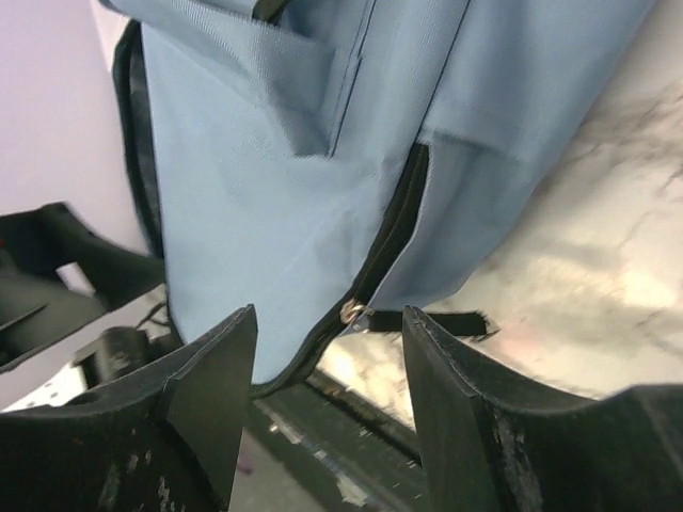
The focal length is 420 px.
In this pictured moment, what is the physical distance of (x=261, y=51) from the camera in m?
0.17

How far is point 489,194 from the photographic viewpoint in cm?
17.1

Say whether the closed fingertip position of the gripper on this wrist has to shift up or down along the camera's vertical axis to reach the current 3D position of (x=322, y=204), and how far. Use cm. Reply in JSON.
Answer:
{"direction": "up", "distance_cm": 4.5}

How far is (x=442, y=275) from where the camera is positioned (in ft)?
0.63

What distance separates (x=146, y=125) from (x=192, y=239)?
0.412 ft

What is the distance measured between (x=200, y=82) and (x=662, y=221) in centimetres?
24.3

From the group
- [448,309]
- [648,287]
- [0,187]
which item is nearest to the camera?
[648,287]

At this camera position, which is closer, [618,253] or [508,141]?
[508,141]

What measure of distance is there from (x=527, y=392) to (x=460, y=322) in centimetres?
16.4

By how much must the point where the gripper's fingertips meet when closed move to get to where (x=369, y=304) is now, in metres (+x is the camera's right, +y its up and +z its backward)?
(0.017, 0.000, -0.032)

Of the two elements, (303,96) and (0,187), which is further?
(0,187)

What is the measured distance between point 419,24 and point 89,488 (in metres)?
0.15

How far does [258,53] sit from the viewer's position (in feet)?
0.54

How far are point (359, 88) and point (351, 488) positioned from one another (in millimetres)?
338

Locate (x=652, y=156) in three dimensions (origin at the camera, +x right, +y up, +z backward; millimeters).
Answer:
(121, 40, -162)

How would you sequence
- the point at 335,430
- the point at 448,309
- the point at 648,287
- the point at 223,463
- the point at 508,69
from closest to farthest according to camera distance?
the point at 223,463 → the point at 508,69 → the point at 648,287 → the point at 448,309 → the point at 335,430

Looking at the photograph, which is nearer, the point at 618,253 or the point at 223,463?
the point at 223,463

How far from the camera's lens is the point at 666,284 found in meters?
0.17

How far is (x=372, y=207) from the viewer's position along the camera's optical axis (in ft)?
0.55

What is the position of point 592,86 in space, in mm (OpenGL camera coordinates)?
(85, 59, -142)

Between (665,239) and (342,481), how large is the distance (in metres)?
0.33

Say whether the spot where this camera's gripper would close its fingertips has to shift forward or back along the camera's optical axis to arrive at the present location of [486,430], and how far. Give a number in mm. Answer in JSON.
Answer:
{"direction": "back", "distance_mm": 89}

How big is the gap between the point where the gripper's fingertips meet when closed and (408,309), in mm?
29

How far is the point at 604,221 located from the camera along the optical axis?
0.18 m

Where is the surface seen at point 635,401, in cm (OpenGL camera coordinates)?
(2.4, -1.2, -3.4)

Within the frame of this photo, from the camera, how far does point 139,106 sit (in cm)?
32.2

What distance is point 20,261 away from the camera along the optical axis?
0.989 ft
